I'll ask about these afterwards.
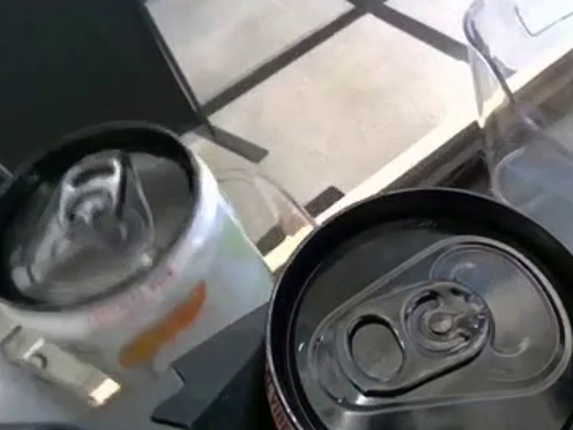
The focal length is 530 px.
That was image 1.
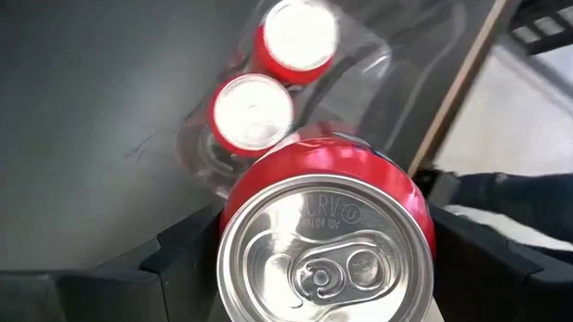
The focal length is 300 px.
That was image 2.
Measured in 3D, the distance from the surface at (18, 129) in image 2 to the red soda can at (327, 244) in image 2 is 0.36 meters.
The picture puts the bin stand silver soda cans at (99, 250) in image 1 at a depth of 0.13 meters.
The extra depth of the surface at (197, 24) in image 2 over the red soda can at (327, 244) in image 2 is 0.25 meters.
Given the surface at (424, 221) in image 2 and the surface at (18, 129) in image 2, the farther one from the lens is the surface at (18, 129) in image 2.
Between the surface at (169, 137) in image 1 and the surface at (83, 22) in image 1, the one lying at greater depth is the surface at (83, 22) in image 1.
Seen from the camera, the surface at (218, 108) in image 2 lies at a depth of 0.21 meters.
